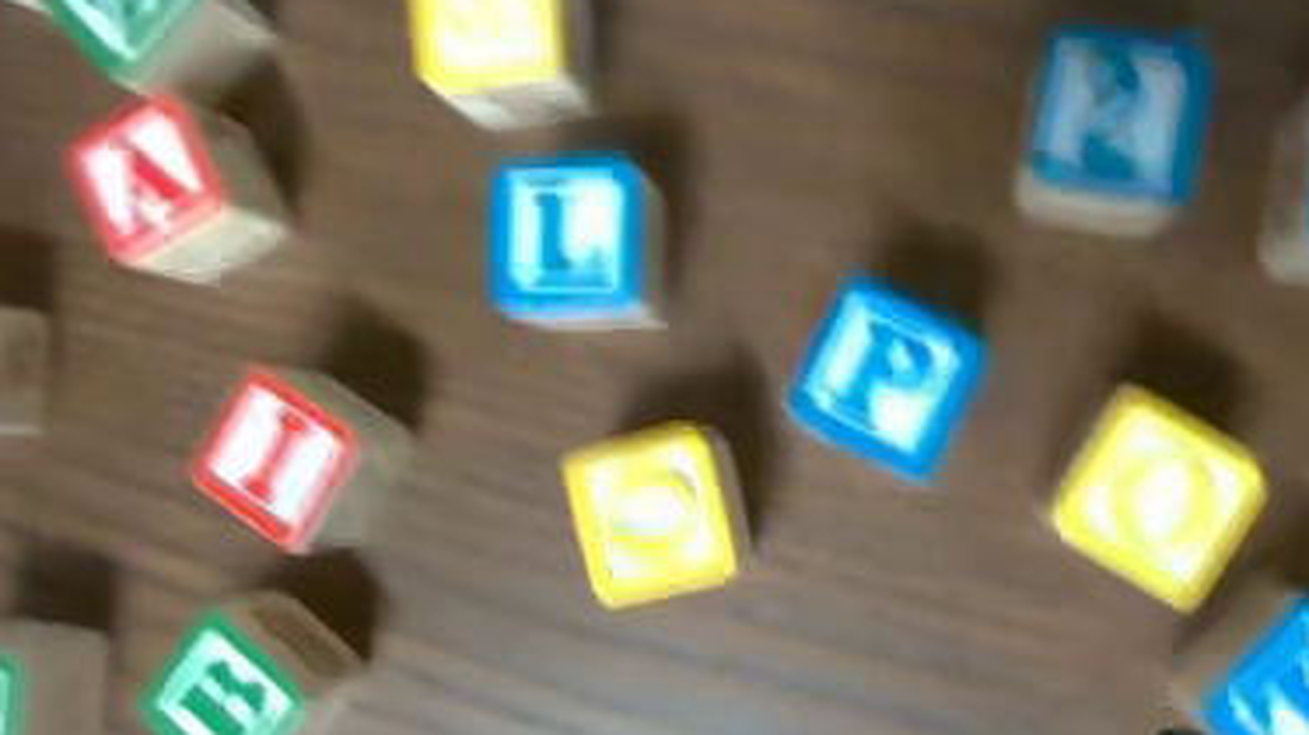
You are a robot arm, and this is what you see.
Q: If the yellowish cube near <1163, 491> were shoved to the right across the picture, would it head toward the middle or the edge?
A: The edge
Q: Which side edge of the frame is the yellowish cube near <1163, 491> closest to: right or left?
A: Right
